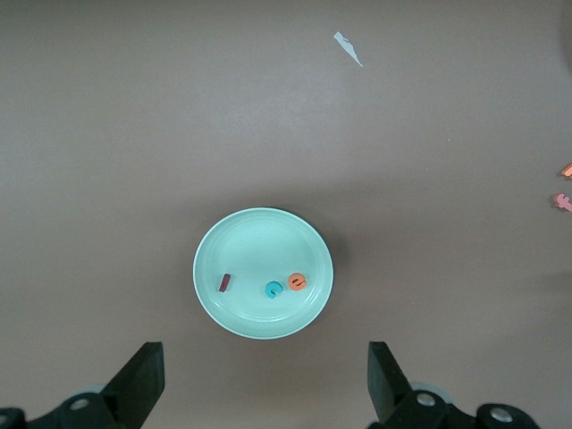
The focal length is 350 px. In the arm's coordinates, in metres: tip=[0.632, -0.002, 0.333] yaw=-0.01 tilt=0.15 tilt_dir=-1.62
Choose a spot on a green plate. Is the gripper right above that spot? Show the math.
Green plate: at (261, 245)
Going straight down, the gripper lands at: (282, 209)
Offset right in the picture ~ -0.031 m
Offset up in the picture ~ -0.054 m
Picture right, in the arm's axes = (cos(yaw), sin(yaw)) = (cos(-0.01), sin(-0.01)) = (1.000, -0.010)
Picture up, in the arm's axes = (-sin(yaw), cos(yaw)) = (0.010, 1.000)
Move = offset right * picture right + offset up * picture up = -0.031 * (1.000, -0.010) + (-0.054) * (0.010, 1.000) = (-0.032, -0.054) m
New position = tip + move = (0.632, -0.002) + (-0.032, -0.054) = (0.600, -0.056) m
Length of the move = sqrt((-0.032)**2 + (-0.054)**2) = 0.063 m
Lined up (within 0.02 m)? 0.063 >= 0.02, so no
